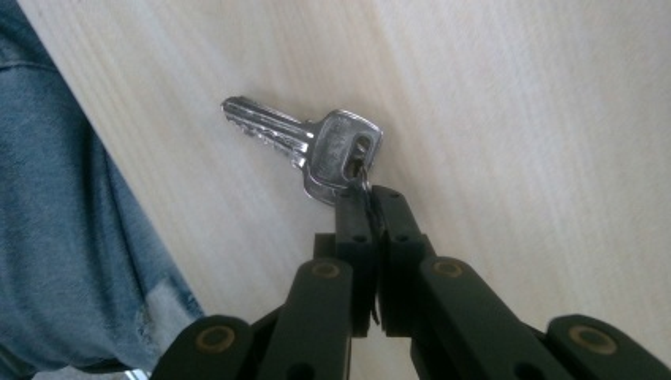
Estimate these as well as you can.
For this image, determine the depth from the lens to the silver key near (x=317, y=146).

About 118 mm

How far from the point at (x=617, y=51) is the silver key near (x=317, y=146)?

About 96 mm

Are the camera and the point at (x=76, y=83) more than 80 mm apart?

Yes

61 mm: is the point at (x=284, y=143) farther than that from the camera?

Yes

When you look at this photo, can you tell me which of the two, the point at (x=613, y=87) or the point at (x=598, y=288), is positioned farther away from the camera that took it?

The point at (x=598, y=288)

